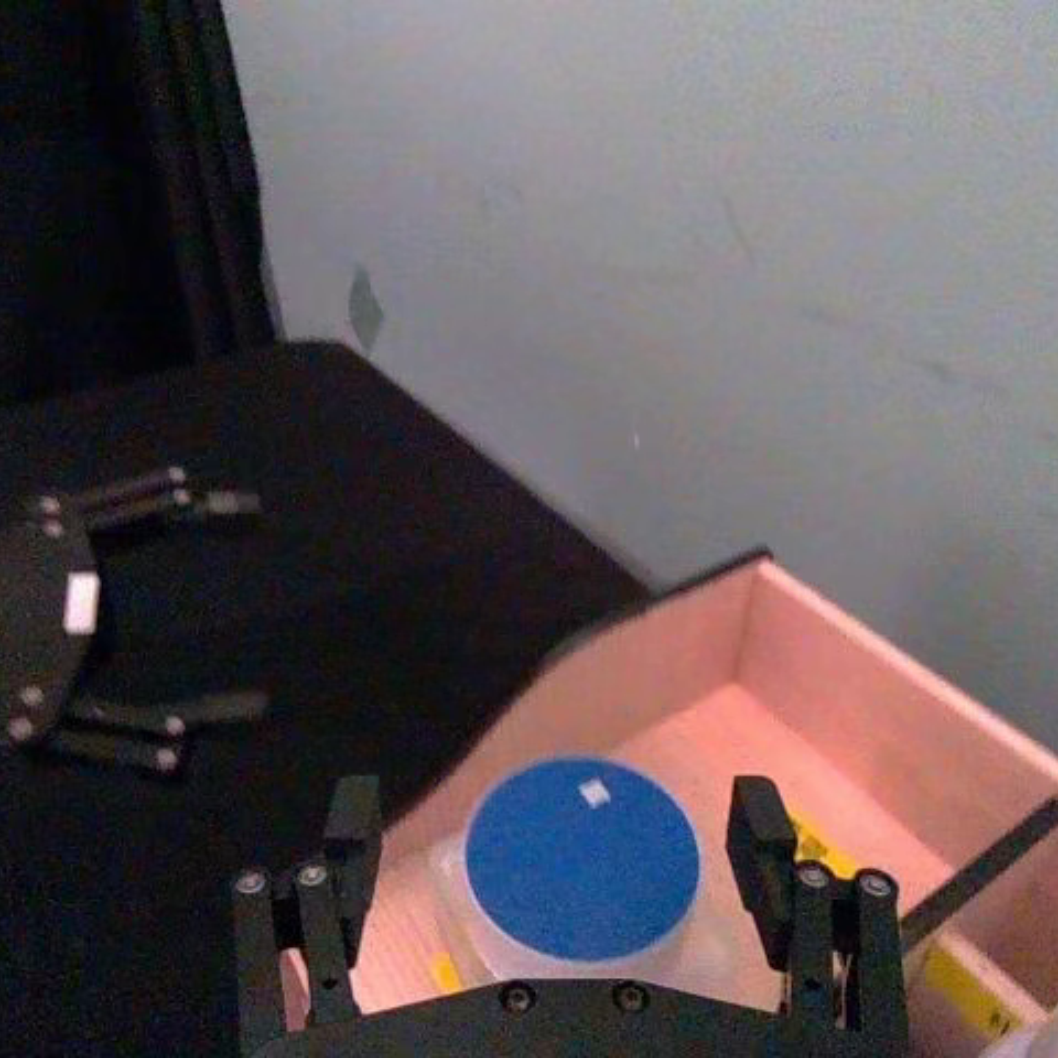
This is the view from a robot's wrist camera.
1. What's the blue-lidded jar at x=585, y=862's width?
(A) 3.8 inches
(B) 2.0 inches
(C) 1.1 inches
B
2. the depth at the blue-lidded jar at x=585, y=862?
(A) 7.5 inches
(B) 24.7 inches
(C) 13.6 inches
A
